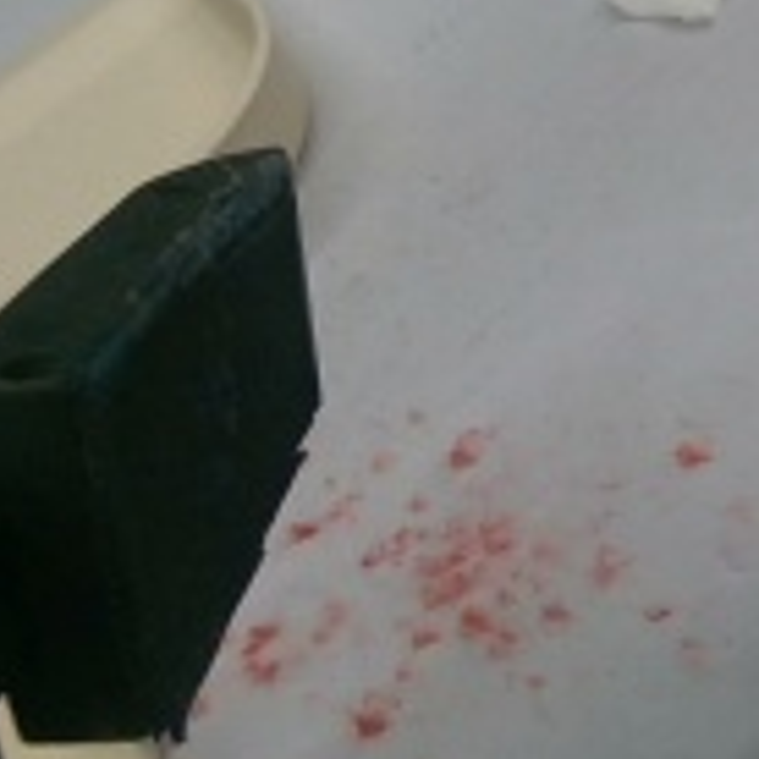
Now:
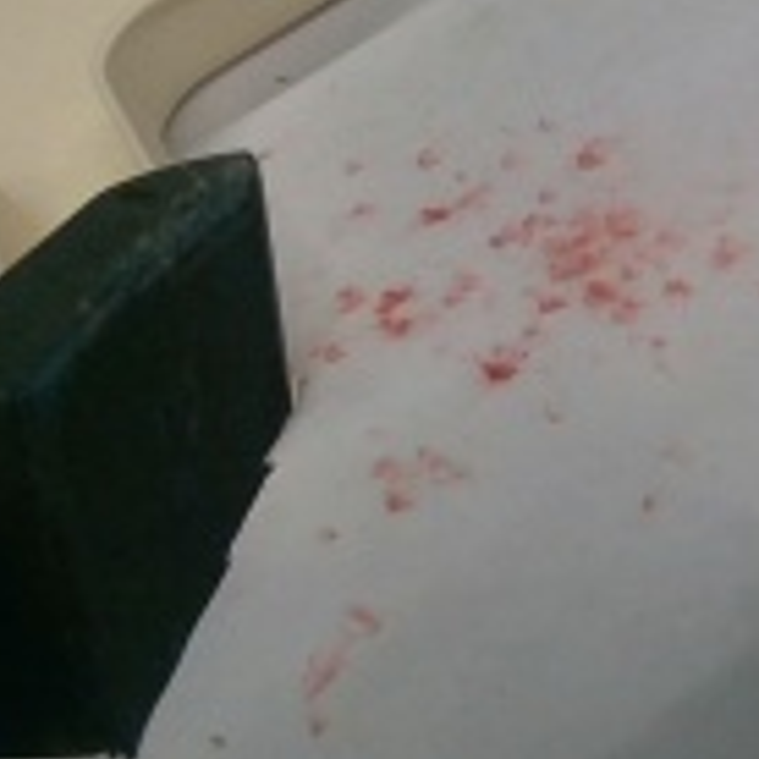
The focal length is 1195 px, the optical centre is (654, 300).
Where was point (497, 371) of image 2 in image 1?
[369, 724]
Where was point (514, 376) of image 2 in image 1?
[386, 730]
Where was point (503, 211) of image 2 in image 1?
[374, 525]
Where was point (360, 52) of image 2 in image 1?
hidden
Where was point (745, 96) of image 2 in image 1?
[622, 372]
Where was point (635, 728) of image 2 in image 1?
out of view
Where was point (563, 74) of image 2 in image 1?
[434, 354]
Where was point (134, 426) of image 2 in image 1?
on the gripper
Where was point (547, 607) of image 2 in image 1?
out of view
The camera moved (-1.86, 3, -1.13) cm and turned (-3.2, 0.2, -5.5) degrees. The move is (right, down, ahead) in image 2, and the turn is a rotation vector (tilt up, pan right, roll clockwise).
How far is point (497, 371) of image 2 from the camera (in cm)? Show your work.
Same point in image 1: (369, 724)
Lens distortion: small
Without the rotation = (369, 724) rotated by (3.2, -0.2, 5.5) degrees = (334, 622)
Shift in y = 622 - 371 = 251 px
Pixels from centre = 622 - 300 = 322 px
Depth = (focal length · move down - pixels from centre · move ahead) / shift = (1195 · 3 - 322 · (-1.13)) / 251 = (3585 - (-363.86)) / 251 = 3948.86 / 251 = 15.7 cm
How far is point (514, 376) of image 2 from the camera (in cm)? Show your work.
Same point in image 1: (386, 730)
Lens distortion: small
Without the rotation = (386, 730) rotated by (3.2, -0.2, 5.5) degrees = (350, 629)
Shift in y = 629 - 376 = 253 px
Pixels from centre = 629 - 300 = 329 px
Depth = (focal length · move down - pixels from centre · move ahead) / shift = (1195 · 3 - 329 · (-1.13)) / 253 = (3585 - (-371.77)) / 253 = 3956.77 / 253 = 15.6 cm
